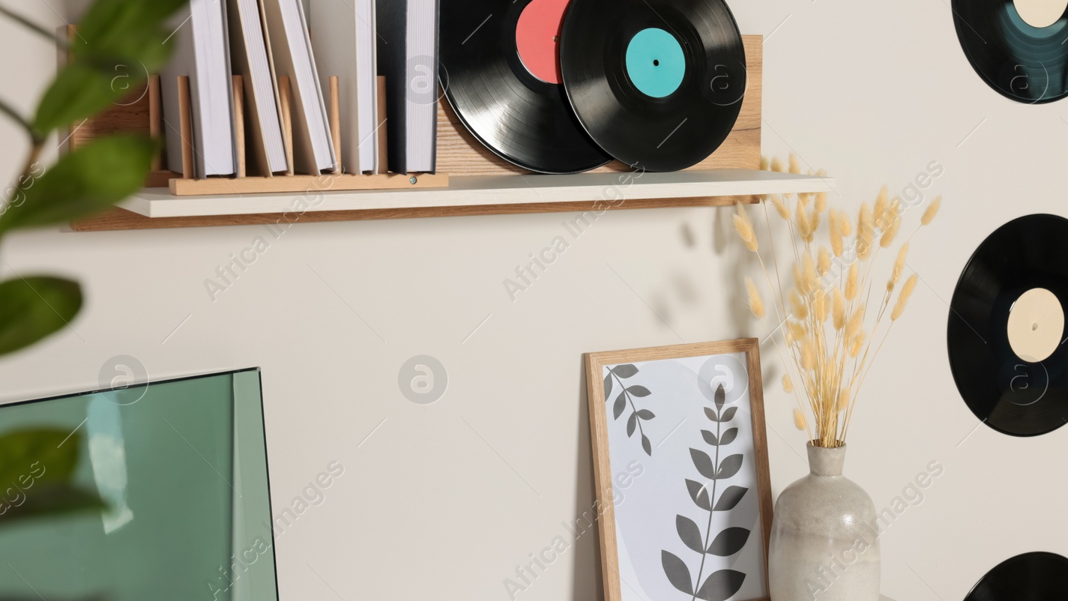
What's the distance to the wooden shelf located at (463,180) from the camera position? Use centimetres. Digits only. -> 150.4
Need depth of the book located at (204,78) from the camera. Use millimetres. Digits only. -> 1279
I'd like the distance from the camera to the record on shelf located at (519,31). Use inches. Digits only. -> 61.3
